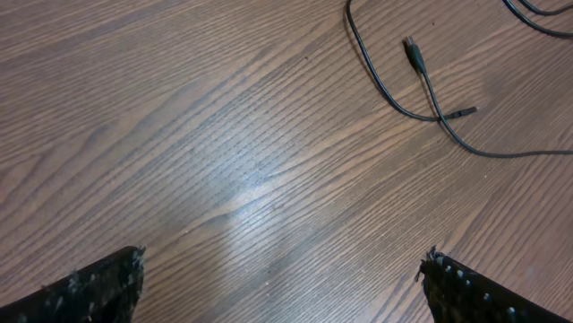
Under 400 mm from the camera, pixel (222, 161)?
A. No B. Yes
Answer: B
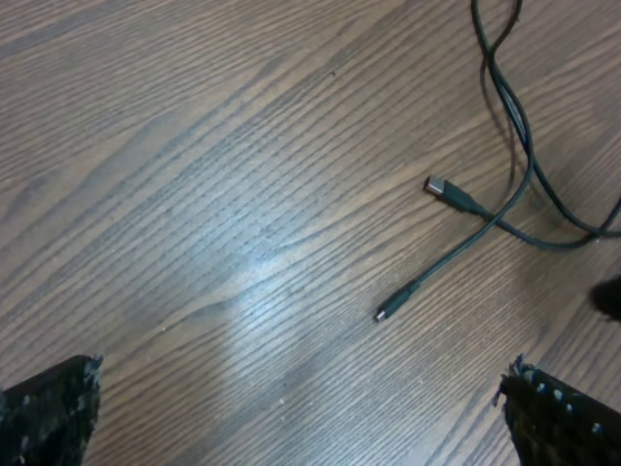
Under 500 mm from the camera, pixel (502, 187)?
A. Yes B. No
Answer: A
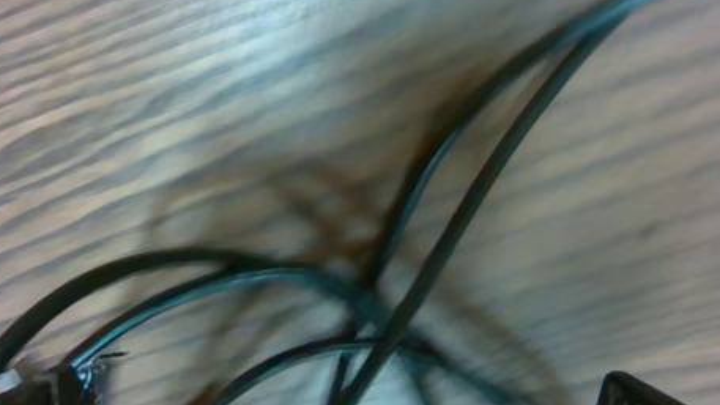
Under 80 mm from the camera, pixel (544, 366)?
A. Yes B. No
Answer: B
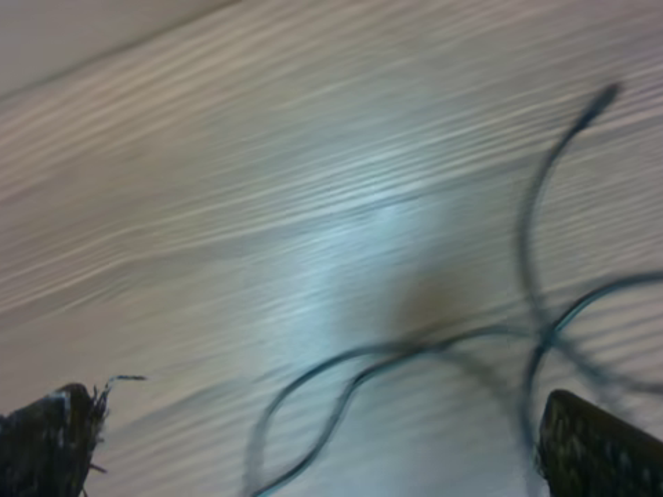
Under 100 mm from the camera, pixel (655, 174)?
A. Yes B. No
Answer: B
